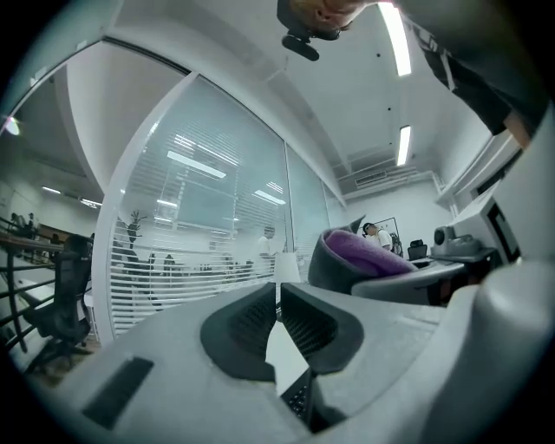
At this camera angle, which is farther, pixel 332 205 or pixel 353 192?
pixel 353 192

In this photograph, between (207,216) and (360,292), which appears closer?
(360,292)

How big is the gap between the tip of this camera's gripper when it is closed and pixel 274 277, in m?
0.650

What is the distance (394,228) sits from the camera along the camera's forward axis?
2.599 m

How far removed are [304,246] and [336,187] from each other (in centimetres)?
261.2

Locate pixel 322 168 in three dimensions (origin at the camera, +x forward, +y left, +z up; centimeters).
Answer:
(240.8, -89.1, 101.2)

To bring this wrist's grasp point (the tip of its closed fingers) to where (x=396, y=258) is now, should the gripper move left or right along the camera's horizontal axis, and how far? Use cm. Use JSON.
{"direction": "right", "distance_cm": 10.0}

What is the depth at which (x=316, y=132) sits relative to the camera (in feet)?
7.787

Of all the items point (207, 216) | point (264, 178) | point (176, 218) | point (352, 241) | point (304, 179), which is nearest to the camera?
point (352, 241)

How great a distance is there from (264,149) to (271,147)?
0.444 ft

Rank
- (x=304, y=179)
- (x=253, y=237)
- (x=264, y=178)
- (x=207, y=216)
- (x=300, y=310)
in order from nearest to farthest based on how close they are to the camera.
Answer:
(x=300, y=310)
(x=207, y=216)
(x=253, y=237)
(x=264, y=178)
(x=304, y=179)

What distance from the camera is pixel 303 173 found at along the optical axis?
5.325 feet

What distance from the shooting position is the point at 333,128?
2.196 metres

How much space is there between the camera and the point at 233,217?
72.1cm

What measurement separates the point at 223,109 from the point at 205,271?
3.596 feet

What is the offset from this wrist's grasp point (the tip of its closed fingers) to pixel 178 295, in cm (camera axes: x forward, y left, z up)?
(30.0, 40.5, -25.1)

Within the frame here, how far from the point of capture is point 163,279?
38.7 centimetres

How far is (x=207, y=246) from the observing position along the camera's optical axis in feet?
1.882

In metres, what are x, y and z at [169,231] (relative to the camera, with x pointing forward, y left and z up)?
(0.454, 0.445, -0.050)

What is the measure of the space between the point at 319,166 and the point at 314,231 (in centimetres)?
143.6

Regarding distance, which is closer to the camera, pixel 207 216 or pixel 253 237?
pixel 207 216

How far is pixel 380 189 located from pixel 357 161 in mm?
1116

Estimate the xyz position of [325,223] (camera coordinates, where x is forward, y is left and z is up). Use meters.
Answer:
(1.863, -0.719, -0.050)

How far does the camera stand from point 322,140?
255.1 cm

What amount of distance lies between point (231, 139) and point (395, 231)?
3768mm

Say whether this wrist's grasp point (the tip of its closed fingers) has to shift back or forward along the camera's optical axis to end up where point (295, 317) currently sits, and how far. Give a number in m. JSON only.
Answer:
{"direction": "back", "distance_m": 0.028}

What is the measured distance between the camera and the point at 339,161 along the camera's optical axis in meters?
3.162
